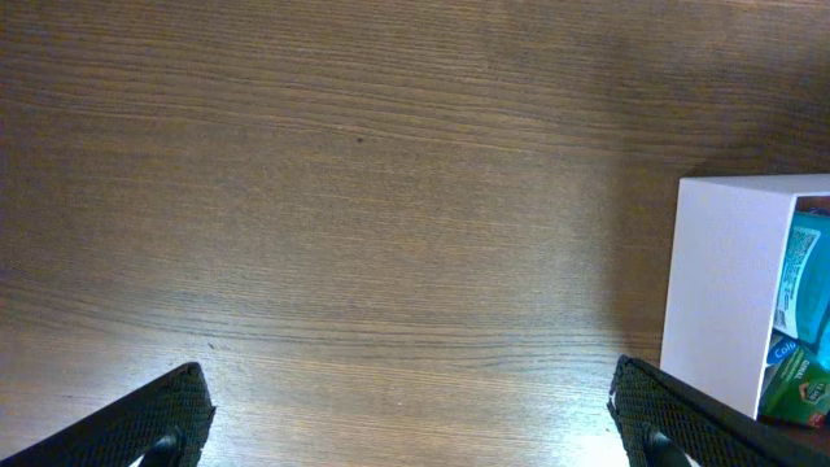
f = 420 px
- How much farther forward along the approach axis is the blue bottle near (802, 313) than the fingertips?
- 4.0 inches
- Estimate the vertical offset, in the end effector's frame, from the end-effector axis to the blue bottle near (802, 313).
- 2.2 inches down
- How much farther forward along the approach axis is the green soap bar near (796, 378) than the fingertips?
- 5.9 inches
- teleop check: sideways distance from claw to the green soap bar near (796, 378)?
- 10.6 inches right
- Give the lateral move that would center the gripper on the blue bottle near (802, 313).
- 7.7 inches right
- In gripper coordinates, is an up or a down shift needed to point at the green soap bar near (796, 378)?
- down
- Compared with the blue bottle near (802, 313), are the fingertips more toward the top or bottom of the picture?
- bottom
